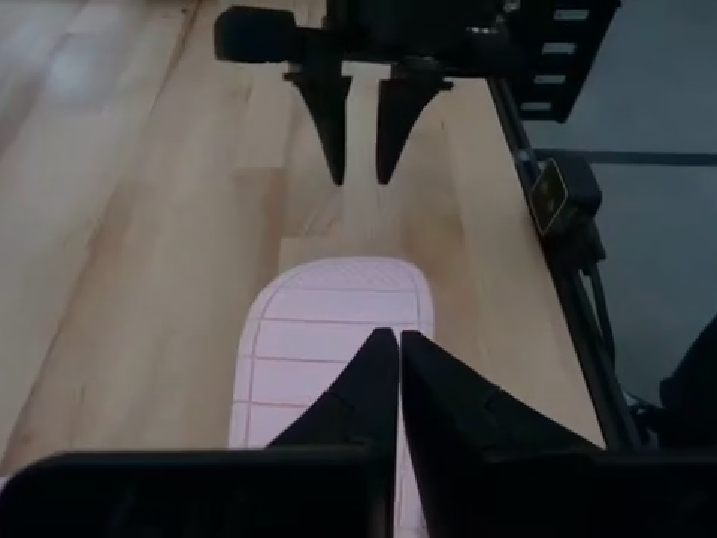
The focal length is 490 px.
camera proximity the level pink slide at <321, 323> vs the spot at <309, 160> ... The level pink slide at <321, 323>.
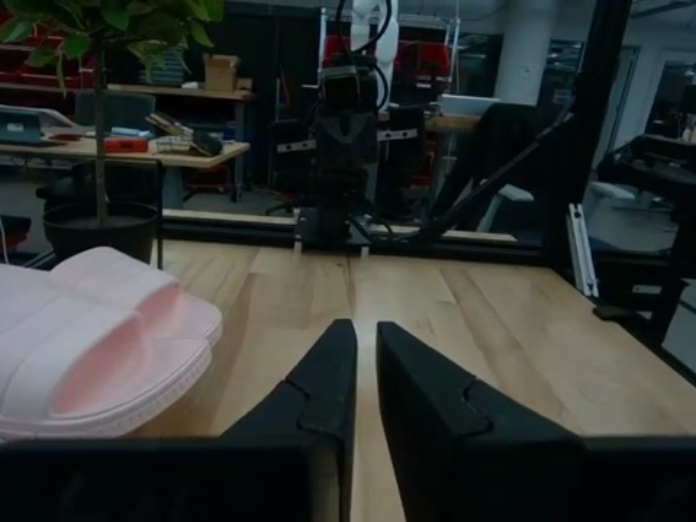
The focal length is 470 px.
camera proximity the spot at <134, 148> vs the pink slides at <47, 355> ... The pink slides at <47, 355>.
